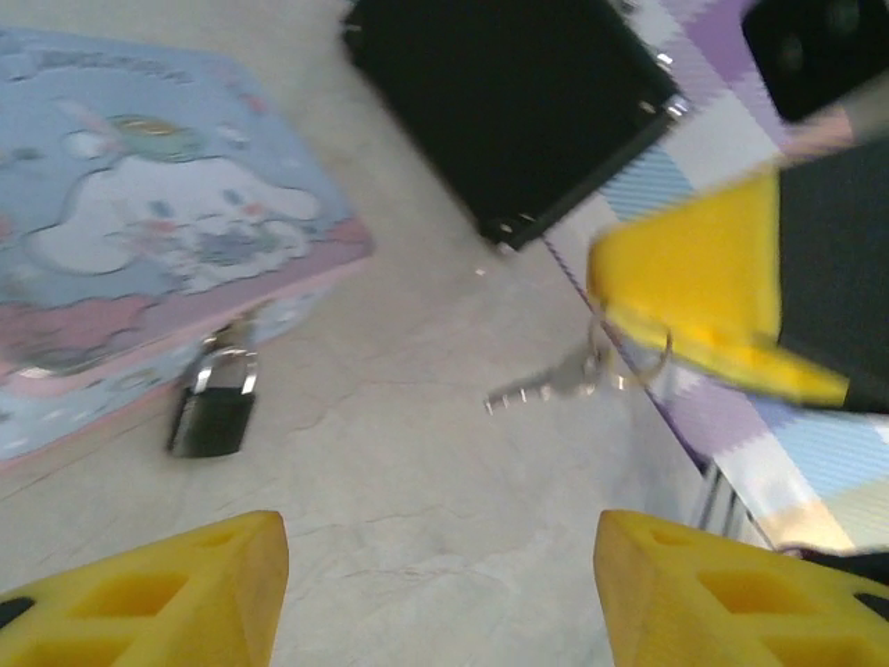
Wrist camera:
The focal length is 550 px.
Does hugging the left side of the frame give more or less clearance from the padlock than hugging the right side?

less

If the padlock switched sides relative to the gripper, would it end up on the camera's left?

no

